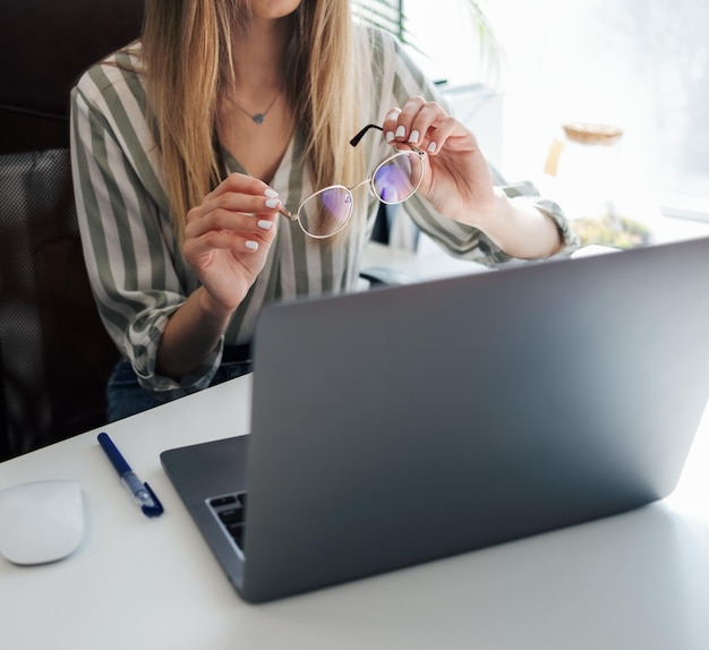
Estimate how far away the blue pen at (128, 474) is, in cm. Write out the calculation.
Edges: (101, 432), (157, 516)
True size across the line of sight ≈ 7.8 cm
Apparent size = √((157 - 101)² + (516 - 432)²) = 101 px
Focal length ≈ 880 px
Depth = focal length · true size / apparent size = 880 · 7.8 / 101 = 68.0 cm
